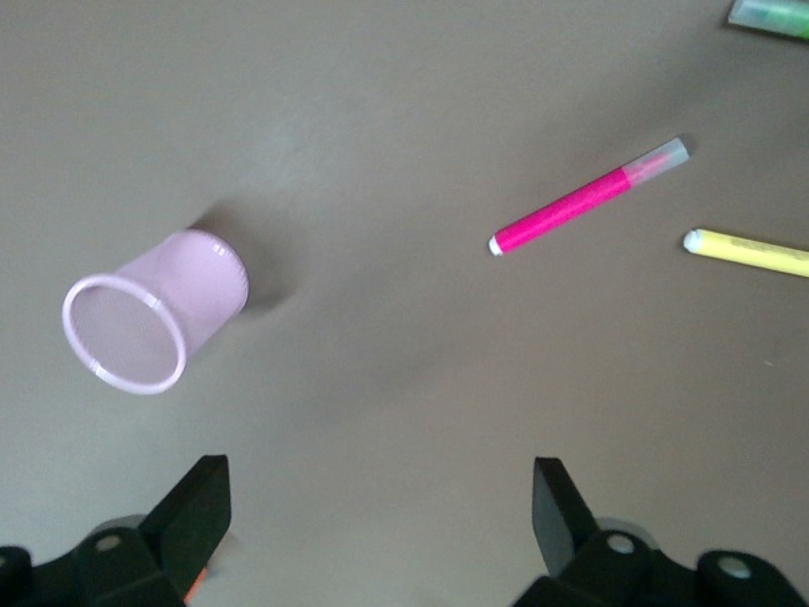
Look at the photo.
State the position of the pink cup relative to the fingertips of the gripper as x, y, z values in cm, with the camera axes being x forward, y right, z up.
(23.9, -20.8, 4.0)
